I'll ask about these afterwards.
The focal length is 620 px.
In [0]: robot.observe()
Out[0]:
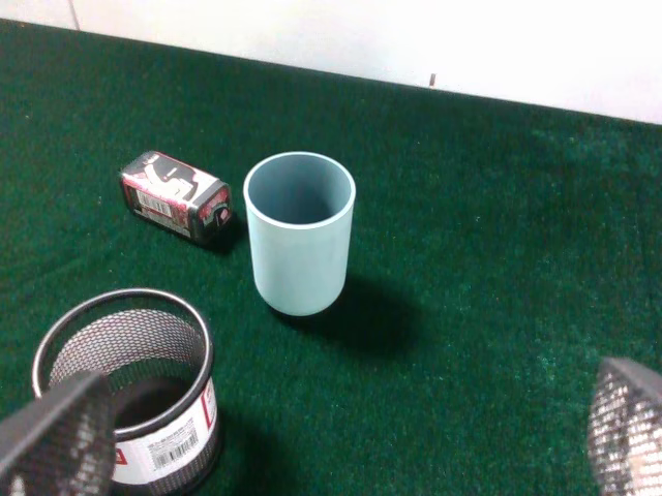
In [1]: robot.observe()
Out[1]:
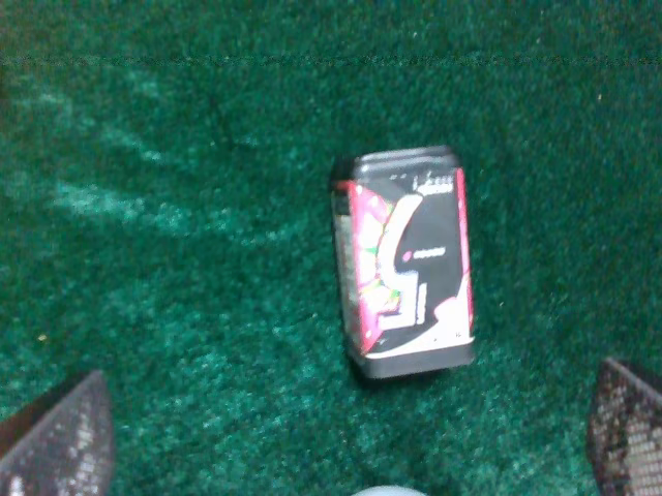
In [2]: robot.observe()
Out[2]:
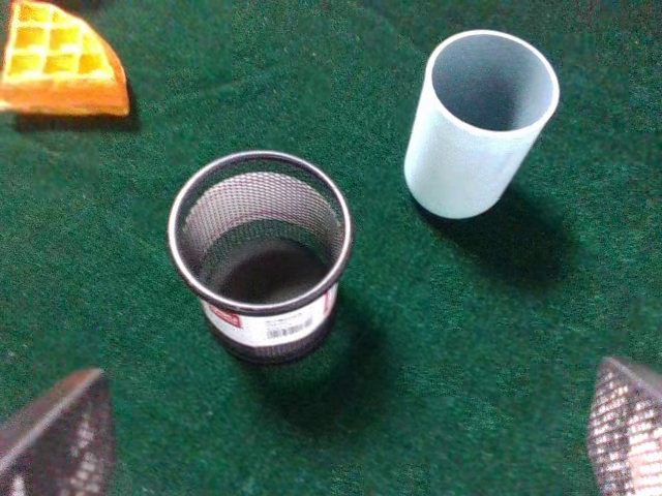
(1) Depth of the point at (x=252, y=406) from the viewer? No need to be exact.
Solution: 0.36 metres
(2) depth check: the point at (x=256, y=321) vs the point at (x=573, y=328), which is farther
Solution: The point at (x=573, y=328)
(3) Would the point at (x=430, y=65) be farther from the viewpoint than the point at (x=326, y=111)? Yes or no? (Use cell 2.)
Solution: No
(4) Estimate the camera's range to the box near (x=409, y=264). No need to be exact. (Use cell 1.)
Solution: 0.22 metres
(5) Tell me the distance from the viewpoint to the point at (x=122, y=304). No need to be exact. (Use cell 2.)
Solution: 0.38 metres
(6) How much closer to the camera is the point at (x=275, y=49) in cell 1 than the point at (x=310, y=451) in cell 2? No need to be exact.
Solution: 0.11 metres
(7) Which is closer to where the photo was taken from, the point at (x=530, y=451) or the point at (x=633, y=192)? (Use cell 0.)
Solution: The point at (x=530, y=451)
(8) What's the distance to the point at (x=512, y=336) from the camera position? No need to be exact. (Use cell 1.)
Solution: 0.28 metres
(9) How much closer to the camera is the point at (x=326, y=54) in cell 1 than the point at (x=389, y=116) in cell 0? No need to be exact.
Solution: 0.39 metres
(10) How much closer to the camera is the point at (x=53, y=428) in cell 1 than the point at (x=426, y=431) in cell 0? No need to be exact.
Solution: 0.30 metres
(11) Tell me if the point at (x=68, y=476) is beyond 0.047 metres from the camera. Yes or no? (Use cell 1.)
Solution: Yes
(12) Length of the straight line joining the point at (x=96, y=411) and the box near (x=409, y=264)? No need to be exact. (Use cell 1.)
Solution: 0.13 metres
